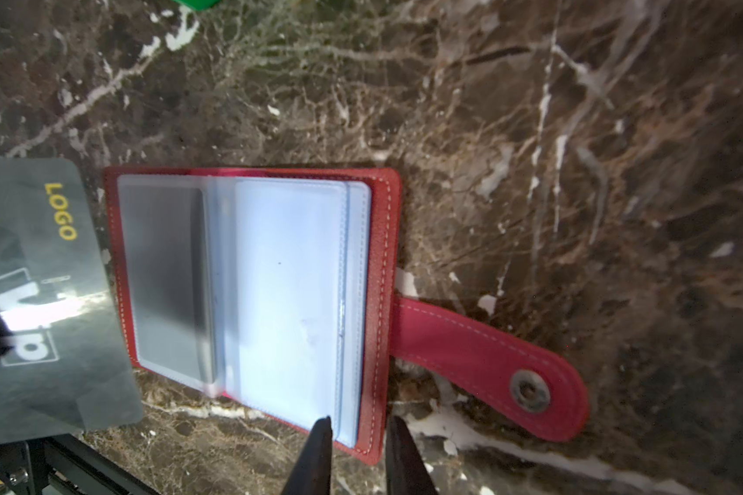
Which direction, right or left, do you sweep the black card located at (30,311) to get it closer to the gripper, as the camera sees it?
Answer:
right
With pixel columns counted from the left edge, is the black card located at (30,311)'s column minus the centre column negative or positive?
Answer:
negative
